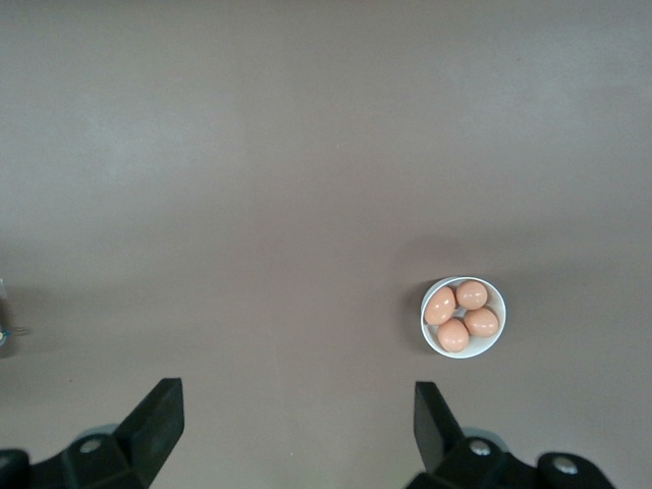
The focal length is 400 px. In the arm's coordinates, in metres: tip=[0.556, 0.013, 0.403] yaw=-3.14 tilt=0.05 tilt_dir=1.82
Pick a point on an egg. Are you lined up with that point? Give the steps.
Egg: at (440, 308)
Where the gripper would land: (314, 241)
Error right in the image ~ 0.172 m
Error up in the image ~ -0.088 m
Image right, in the arm's axes = (cos(yaw), sin(yaw)) = (cos(-3.14), sin(-3.14)) = (-1.000, -0.002)
Image up, in the arm's axes = (-sin(yaw), cos(yaw)) = (0.002, -1.000)
Move = error right * image right + error up * image up = 0.172 * (-1.000, -0.002) + (-0.088) * (0.002, -1.000) = (-0.172, 0.088) m
New position = tip + move = (0.556, 0.013) + (-0.172, 0.088) = (0.384, 0.101) m
Distance to move = sqrt((-0.172)**2 + 0.088**2) = 0.193 m
Lined up (within 0.02 m)? 0.193 >= 0.02, so no
